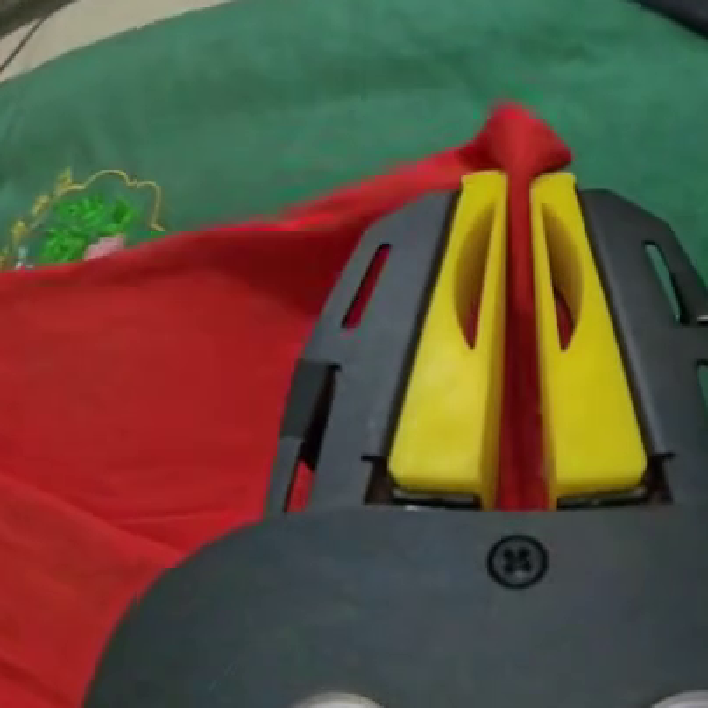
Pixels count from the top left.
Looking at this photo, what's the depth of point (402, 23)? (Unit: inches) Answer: approximately 15.4 inches
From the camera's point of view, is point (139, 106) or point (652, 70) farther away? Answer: point (139, 106)
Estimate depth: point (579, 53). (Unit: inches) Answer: approximately 12.6 inches
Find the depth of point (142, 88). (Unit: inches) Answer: approximately 19.9 inches
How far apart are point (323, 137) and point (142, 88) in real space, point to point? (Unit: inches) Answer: approximately 10.9 inches
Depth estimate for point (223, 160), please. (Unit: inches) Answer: approximately 16.6 inches
